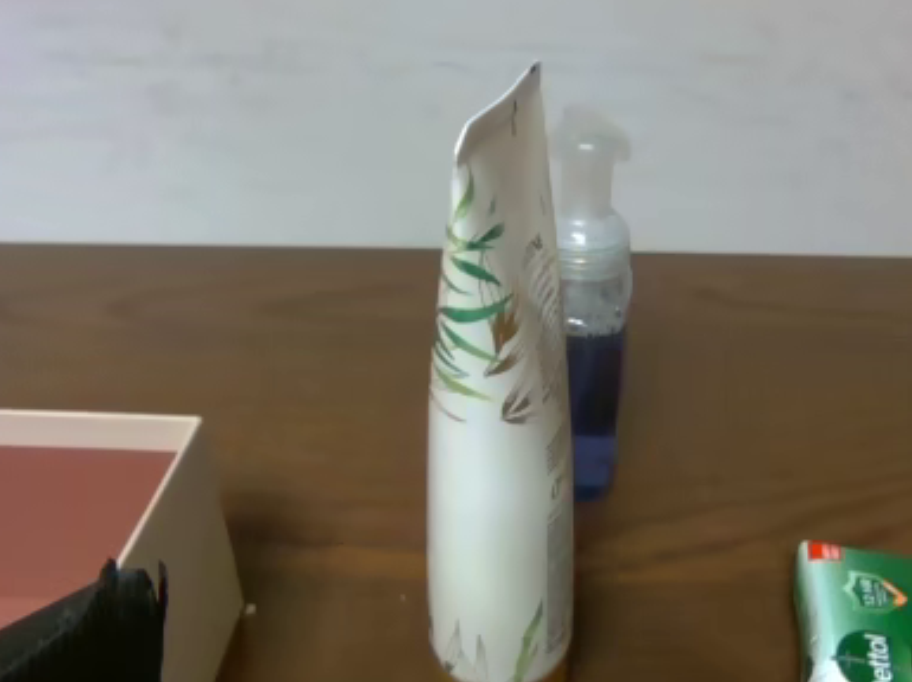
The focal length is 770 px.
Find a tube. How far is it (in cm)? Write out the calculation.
Pixel: (498, 410)
Edges: (429, 399), (567, 399)
Span in the image = 567 − 429 = 138 px
Real span ≈ 3.8 cm
Distance from the camera = focal length × real span ÷ span in the image = 770 × 3.8 ÷ 138 = 21.2 cm
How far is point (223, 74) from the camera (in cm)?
53.3
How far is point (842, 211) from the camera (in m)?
0.610
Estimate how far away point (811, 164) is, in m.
0.588
